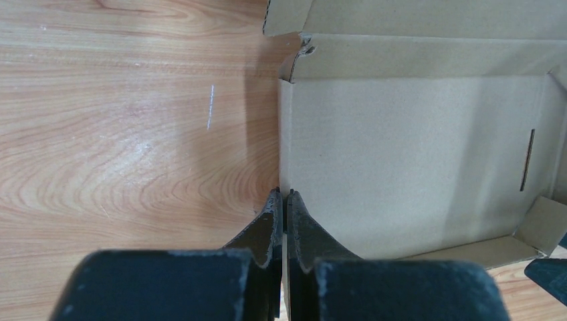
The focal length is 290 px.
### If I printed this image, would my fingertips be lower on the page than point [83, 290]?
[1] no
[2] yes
1

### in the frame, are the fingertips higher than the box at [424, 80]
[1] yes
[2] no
2

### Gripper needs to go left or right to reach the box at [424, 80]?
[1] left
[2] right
2

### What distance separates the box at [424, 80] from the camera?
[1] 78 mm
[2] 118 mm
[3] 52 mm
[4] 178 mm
4

